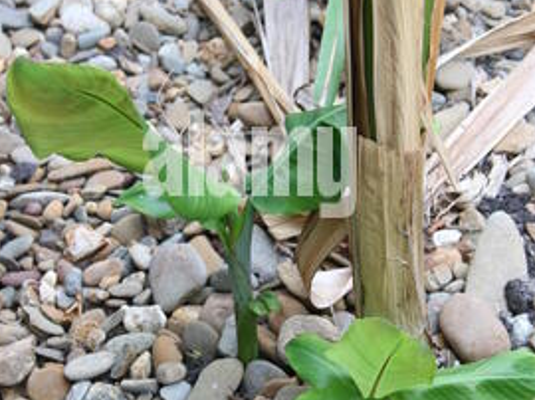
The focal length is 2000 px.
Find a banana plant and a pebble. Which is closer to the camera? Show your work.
Banana plant: at (169, 173), depth ≈ 149.3 cm
Pebble: at (496, 260), depth ≈ 175.1 cm
Compare the depths: 149.3 < 175.1
Answer: banana plant
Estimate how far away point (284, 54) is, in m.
1.977
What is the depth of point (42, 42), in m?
2.034
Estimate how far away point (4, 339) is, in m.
1.697
